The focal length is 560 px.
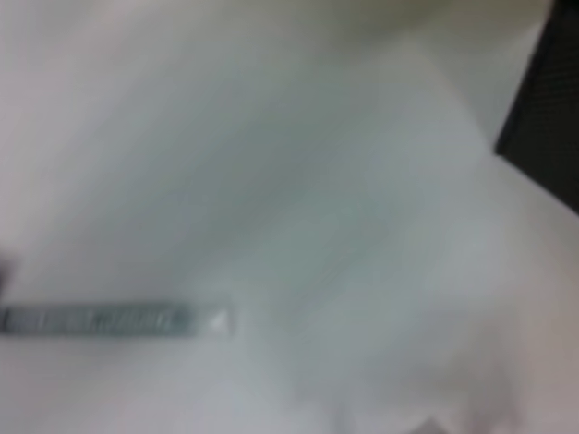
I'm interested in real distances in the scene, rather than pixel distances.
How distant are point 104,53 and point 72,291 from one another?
11.5 centimetres

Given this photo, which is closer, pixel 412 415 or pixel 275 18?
pixel 412 415

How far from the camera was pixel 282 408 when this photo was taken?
0.22 metres

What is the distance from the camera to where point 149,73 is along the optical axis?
267 mm

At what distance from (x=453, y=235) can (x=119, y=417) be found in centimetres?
15.5

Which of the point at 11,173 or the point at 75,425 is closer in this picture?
the point at 75,425

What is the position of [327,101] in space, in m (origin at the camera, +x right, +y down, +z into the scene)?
(0.017, -0.051, 0.247)

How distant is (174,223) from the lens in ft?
0.81

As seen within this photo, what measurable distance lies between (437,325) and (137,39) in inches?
7.53

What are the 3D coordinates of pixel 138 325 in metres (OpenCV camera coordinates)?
(-0.062, 0.045, 0.231)

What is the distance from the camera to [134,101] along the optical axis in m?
0.27

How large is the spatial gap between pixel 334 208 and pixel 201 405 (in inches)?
3.81

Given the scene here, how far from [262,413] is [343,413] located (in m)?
0.03

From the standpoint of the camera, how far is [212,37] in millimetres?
265

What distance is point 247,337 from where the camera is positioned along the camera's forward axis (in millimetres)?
229

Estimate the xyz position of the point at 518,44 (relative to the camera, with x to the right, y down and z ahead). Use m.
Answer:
(0.096, -0.072, 0.236)

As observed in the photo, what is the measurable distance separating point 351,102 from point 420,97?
1.16 inches

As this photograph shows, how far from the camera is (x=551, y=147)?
19.0 cm

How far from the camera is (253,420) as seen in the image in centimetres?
22.2

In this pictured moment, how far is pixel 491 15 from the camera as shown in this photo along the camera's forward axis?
0.24 m
